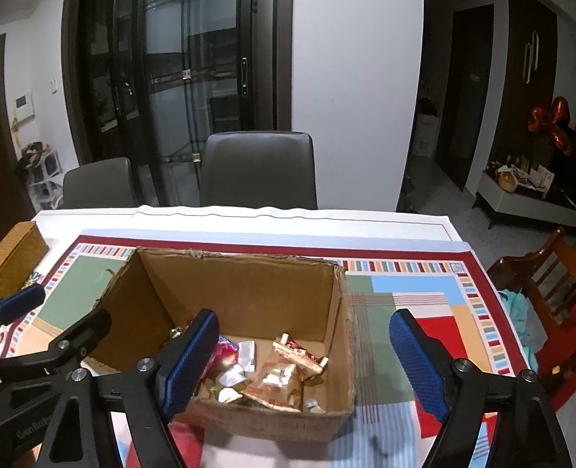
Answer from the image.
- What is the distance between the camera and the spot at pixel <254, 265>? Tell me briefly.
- The distance between the lens and the spot at pixel <254, 265> is 254 mm.
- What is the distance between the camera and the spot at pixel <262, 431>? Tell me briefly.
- The distance between the lens and the spot at pixel <262, 431> is 172 mm.
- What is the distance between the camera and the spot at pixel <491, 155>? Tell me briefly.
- The distance between the lens and the spot at pixel <491, 155> is 1701 mm.
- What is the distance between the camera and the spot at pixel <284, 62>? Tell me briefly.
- The distance between the lens and the spot at pixel <284, 62> is 990 mm.
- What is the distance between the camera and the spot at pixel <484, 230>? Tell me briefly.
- The distance between the lens and the spot at pixel <484, 230> is 1717 mm.
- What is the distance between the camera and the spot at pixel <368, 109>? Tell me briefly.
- The distance between the lens and the spot at pixel <368, 109> is 1077 mm.
